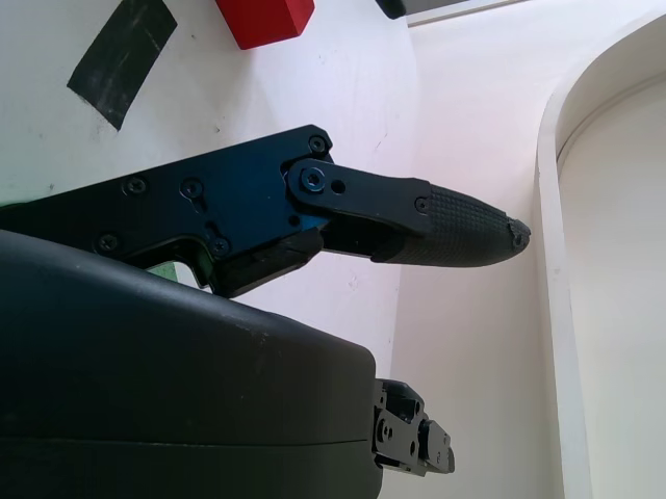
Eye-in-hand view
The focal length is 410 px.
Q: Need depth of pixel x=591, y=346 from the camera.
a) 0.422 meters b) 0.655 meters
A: b
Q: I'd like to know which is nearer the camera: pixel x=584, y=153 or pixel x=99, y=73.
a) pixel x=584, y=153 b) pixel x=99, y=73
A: b
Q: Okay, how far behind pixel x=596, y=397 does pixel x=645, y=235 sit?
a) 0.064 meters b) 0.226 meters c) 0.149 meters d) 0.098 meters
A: d
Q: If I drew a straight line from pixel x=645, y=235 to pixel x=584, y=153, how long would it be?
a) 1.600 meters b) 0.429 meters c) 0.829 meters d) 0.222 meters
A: d
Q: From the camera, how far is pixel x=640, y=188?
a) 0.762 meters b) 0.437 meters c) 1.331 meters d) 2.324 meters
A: a
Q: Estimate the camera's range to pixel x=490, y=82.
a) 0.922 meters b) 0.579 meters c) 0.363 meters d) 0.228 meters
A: a
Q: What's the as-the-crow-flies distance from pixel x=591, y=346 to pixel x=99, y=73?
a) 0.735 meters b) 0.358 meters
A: a
